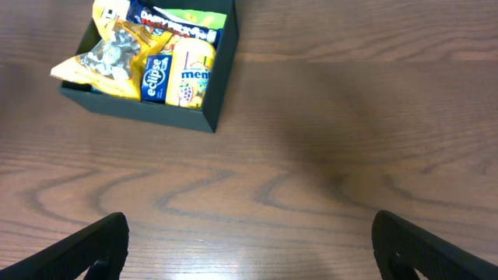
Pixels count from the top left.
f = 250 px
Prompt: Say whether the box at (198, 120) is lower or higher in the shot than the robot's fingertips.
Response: In the shot, the box at (198, 120) appears higher than the robot's fingertips.

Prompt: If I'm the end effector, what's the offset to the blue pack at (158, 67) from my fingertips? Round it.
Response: That's 0.12 meters to the left, 0.02 meters up and 0.29 meters forward.

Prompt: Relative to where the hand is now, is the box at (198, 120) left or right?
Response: For the box at (198, 120), it's left.

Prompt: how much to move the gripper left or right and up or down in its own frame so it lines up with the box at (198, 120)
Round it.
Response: In the gripper's own frame, pointing the fingers straight at the box at (198, 120) calls for a shift of 0.07 meters to the left and 0.04 meters down.

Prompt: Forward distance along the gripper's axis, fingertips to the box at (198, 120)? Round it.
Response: 0.24 meters or so.

